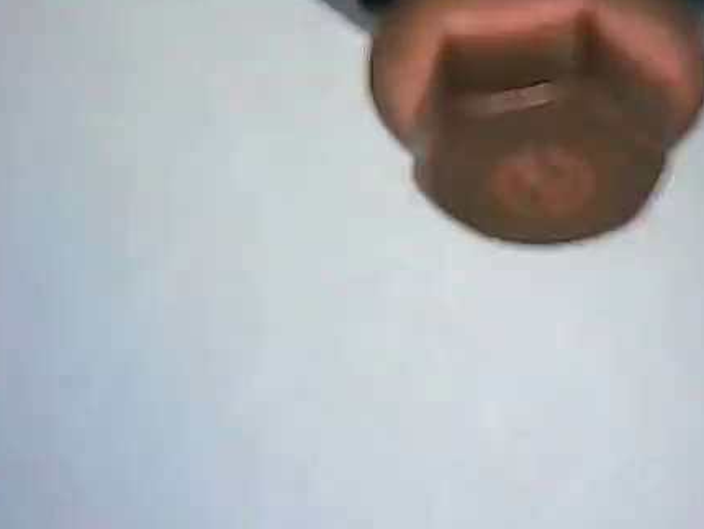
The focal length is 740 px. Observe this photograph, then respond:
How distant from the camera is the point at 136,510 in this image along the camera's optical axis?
0.317 m

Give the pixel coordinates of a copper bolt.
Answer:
(539, 103)

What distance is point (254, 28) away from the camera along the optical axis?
0.257 metres

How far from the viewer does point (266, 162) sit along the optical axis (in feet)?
0.881

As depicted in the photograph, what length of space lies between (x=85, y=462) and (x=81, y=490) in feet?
0.045

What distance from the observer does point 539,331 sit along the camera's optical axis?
0.257 metres

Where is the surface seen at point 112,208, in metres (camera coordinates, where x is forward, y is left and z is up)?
(0.288, 0.094, 0.022)

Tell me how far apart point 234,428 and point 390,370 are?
0.227ft

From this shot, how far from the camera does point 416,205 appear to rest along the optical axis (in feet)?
0.846

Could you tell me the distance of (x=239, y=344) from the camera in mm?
288

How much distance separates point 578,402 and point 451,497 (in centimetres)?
6.0

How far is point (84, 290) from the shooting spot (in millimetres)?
300

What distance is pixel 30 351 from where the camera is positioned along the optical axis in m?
0.313

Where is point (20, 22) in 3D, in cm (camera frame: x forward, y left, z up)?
(27.6, 12.6, 9.2)

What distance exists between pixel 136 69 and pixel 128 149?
31 mm
